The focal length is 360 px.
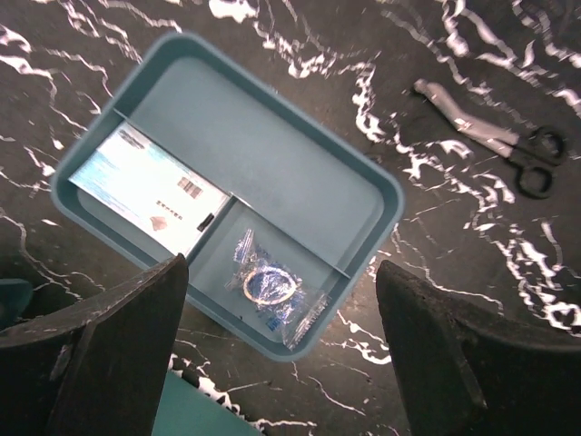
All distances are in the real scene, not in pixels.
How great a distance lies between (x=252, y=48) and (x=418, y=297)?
0.252m

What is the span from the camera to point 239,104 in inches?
11.03

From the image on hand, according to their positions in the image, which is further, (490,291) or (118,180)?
(490,291)

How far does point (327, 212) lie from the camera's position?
11.04 inches

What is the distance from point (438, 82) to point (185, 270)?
26.3 cm

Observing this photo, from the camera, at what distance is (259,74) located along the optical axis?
11.20 inches

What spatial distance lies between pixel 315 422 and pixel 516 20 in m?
0.376

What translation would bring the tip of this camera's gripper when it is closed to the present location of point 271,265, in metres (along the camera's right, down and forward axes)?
(-0.007, 0.015, 0.116)

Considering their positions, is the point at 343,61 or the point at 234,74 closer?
the point at 234,74

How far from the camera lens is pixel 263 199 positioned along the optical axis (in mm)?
277

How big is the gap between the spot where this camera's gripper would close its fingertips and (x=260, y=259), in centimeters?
12.1

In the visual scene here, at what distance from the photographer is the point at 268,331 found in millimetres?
268

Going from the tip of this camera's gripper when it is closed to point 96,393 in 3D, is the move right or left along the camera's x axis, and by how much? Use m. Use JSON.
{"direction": "left", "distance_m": 0.041}

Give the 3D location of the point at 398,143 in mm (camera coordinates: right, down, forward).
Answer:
(93, -62, 291)

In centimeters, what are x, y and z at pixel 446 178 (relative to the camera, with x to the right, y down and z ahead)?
(13.4, -3.5, 29.2)

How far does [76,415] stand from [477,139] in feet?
1.050

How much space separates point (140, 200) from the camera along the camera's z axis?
259 mm

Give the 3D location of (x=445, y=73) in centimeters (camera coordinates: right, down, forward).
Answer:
(13.6, -12.4, 29.7)

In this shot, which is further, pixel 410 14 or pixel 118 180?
pixel 410 14

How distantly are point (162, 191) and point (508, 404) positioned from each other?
9.68 inches

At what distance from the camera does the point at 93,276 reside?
0.266m

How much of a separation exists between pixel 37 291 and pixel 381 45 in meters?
0.332

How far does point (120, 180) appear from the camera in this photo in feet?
0.848

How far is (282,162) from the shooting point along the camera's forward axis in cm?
28.0

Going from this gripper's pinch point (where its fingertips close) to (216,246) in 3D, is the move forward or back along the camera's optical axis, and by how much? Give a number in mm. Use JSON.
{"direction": "forward", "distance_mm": 122}
